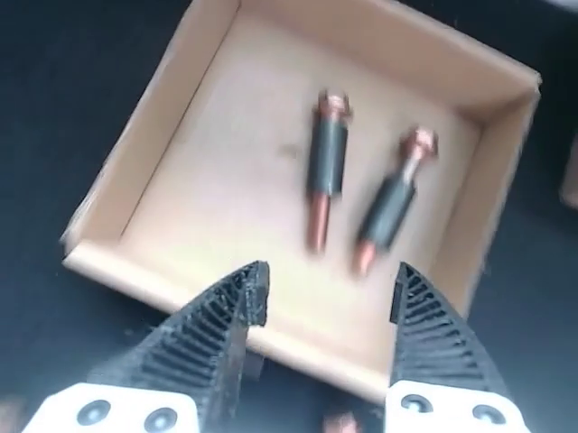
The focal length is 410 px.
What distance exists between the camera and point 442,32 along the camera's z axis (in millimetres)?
199

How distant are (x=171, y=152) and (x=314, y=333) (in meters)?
0.122

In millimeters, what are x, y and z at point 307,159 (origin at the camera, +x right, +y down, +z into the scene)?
(11, -29, 227)

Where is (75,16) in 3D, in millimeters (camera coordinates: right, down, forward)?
(-122, -113, 238)

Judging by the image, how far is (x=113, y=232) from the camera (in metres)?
0.205

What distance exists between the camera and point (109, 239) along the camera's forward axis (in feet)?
0.667

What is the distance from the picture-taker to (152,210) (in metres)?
0.216

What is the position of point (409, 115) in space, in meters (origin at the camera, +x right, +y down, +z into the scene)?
(0.070, -0.055, 0.234)

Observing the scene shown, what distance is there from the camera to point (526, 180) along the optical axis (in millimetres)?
234

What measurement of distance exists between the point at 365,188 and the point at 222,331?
0.479 feet

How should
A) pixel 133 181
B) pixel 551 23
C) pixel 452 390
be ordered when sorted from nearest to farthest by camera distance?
pixel 452 390
pixel 133 181
pixel 551 23

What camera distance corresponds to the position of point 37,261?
0.212m

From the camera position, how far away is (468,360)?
8.4 cm

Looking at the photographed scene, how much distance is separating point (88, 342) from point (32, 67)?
15.5 centimetres

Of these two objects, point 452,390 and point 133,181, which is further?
point 133,181

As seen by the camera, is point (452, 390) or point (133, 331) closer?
point (452, 390)

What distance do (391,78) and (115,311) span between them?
19.4 cm

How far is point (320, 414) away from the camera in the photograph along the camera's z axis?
0.205m

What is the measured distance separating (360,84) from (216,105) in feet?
0.272

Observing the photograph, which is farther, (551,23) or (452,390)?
(551,23)

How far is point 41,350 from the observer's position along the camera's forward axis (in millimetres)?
204

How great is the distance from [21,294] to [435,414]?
211mm

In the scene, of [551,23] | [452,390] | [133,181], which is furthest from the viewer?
[551,23]
